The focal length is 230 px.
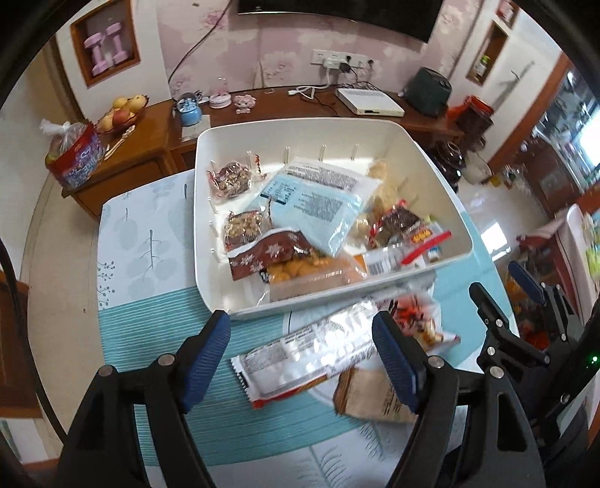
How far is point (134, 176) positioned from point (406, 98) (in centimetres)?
159.9

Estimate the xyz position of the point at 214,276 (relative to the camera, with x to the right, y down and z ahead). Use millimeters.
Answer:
(-92, 23, 243)

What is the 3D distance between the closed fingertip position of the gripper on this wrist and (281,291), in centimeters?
7.7

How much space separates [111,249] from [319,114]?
3.247ft

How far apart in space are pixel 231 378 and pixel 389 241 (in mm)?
251

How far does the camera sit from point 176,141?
2.533ft

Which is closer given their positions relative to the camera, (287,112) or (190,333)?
(190,333)

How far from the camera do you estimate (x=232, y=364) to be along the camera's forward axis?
0.215 m

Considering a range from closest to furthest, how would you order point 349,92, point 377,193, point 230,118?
1. point 377,193
2. point 230,118
3. point 349,92

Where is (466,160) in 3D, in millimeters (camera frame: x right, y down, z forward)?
(1355, -758, 1388)

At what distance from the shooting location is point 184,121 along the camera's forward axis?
793 mm

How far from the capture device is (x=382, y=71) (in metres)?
1.024

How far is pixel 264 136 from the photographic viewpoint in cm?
30.0

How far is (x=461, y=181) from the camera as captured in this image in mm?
1454

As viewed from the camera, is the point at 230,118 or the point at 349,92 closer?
the point at 230,118

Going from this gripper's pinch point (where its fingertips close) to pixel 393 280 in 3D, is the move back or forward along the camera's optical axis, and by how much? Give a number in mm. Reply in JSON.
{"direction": "forward", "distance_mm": 81}

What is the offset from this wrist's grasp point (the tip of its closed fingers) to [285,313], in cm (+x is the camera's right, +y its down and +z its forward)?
(-1.5, 3.5, 13.8)

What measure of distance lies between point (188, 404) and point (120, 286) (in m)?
0.283

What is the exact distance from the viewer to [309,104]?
0.955m

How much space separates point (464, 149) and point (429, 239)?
68.78 inches

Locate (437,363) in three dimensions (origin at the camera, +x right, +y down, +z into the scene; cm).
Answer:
(5.3, 4.2, 7.0)

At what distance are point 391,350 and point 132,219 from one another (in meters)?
0.380

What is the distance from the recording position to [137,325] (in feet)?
0.778

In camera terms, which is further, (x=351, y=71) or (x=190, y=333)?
(x=351, y=71)

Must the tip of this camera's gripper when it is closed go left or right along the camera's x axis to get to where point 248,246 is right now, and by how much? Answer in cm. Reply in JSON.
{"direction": "left", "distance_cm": 5.3}

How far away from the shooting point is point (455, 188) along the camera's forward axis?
1.224 metres

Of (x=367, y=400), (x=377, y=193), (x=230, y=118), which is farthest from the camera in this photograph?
(x=230, y=118)
